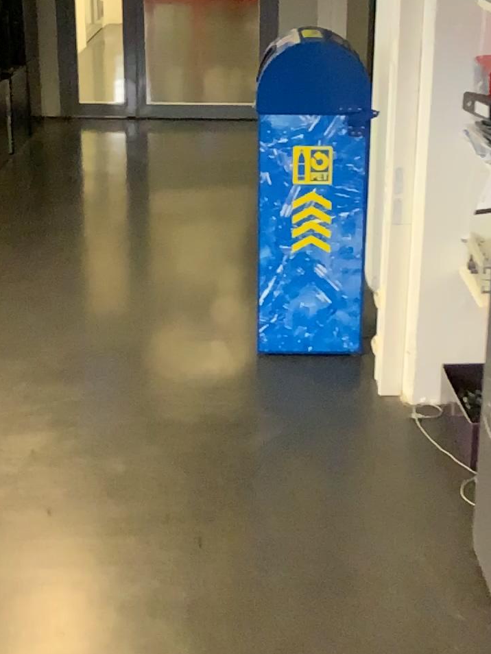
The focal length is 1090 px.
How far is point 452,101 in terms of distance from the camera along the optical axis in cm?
309

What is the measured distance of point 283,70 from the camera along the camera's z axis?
342 cm

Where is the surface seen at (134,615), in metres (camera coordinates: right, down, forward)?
(-0.24, 0.62, 2.49)

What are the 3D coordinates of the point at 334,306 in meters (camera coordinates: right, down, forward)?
(0.30, -0.07, 3.66)

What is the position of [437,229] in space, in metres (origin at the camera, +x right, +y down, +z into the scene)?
(0.57, -0.29, 3.23)

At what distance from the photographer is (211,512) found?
287 cm

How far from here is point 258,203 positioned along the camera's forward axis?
12.1 feet

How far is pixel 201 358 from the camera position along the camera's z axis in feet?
12.3

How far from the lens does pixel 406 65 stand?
317cm

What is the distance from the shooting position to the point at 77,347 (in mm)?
3806

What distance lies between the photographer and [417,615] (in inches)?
98.0

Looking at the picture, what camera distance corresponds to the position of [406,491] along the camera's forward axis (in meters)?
2.96
